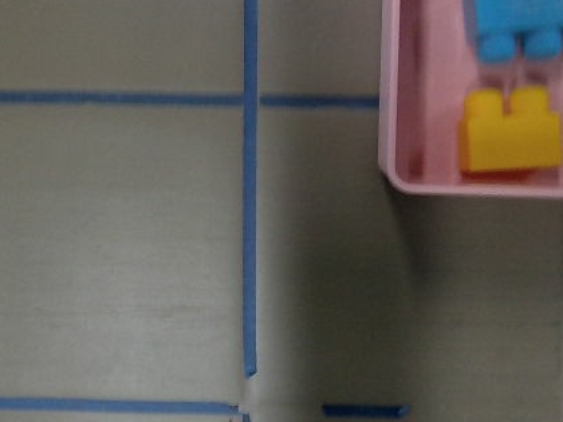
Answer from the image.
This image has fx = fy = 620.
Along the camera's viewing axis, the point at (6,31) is 18 inches out.
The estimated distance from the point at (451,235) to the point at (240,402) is 8 inches.
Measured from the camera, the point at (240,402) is 19 inches away.
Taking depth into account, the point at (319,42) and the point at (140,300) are 9 inches apart.
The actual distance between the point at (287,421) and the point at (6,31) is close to 14 inches.
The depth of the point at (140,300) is 19 inches.
